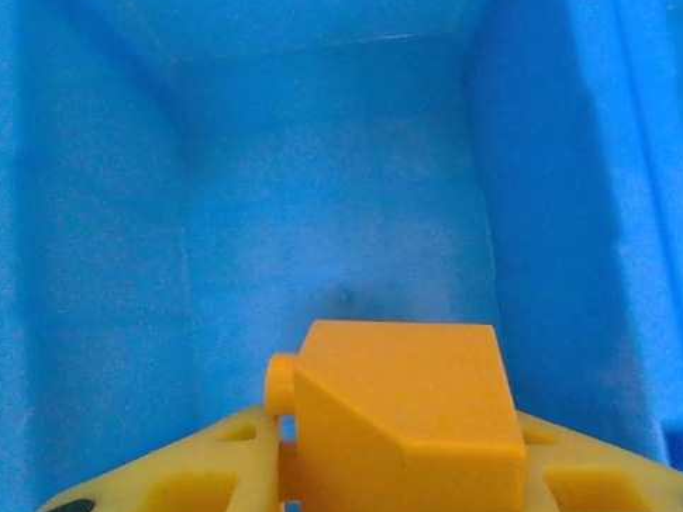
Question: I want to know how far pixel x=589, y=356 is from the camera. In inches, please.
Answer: 5.8

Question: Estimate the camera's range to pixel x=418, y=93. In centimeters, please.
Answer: 23.7

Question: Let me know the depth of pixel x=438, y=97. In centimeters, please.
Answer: 23.6

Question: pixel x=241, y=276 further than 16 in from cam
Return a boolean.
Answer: false

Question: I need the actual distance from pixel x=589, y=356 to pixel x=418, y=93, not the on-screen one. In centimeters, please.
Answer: 13.8

